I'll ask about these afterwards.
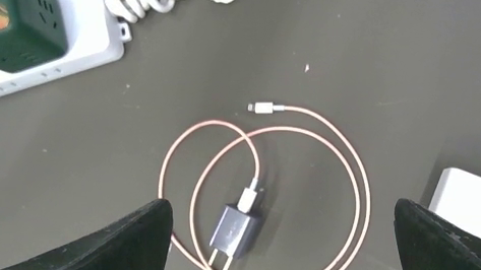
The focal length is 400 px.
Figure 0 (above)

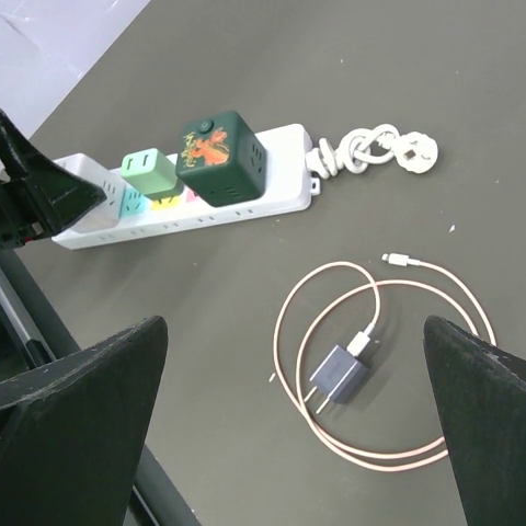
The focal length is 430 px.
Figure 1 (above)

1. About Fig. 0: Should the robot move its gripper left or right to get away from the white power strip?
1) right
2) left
1)
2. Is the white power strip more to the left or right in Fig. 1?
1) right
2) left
2)
